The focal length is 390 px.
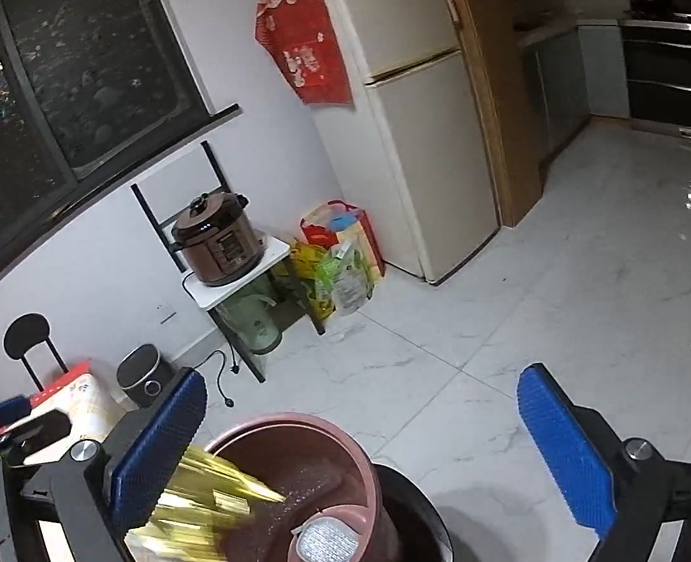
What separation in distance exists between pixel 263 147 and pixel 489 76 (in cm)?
99.6

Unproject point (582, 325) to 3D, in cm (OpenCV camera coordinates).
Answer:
(81.2, 16.5, 117.2)

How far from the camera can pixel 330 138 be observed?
153.4 cm

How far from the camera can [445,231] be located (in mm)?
1510

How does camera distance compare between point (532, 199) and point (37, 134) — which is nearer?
point (37, 134)

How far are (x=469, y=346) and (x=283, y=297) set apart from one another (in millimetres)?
820

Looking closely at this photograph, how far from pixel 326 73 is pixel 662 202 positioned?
1674 millimetres

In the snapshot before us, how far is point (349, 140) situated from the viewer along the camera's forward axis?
1422 millimetres

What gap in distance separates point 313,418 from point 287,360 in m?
1.151

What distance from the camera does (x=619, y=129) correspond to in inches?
82.29

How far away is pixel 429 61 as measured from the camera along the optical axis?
1203 millimetres

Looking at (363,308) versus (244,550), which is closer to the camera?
(244,550)

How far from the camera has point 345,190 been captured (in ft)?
5.660

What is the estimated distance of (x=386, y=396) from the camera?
127.5cm

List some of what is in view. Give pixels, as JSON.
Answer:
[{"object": "silver foil lid", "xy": [326, 543]}, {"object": "gold wrapper", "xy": [208, 508]}, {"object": "bin", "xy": [361, 477]}]

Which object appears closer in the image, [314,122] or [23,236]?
[23,236]

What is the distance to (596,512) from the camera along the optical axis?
0.200 ft

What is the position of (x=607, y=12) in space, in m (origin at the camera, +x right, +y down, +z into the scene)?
(1.923, -1.941, 1.880)
